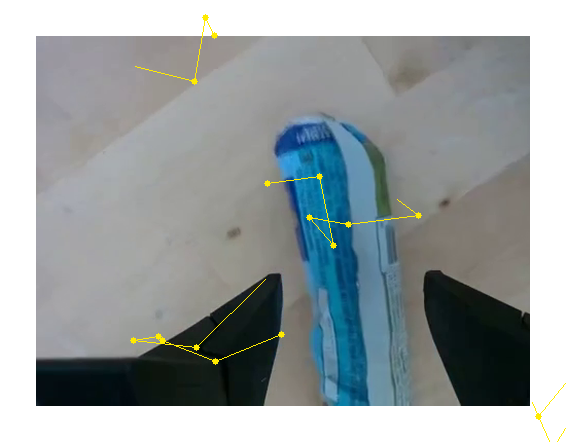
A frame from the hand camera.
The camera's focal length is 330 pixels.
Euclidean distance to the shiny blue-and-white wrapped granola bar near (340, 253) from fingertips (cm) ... 1
